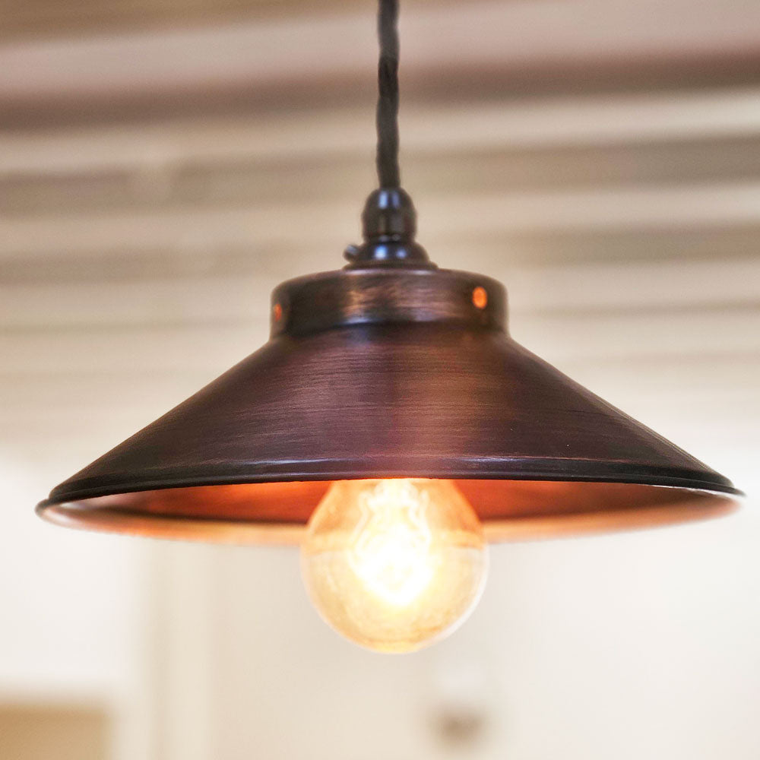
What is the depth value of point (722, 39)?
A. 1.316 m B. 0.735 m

B

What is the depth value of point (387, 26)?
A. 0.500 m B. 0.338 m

A

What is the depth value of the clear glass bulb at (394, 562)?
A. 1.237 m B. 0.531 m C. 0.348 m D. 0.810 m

B

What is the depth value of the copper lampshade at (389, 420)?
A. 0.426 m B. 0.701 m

A

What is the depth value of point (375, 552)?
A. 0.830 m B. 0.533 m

B

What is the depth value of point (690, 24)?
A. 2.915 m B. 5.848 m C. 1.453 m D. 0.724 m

D

